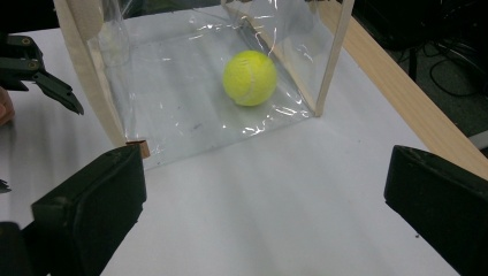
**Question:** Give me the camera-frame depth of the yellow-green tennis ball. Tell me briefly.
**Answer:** Maybe 28.3 centimeters.

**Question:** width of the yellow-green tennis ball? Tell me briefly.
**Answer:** Around 6.5 centimeters across.

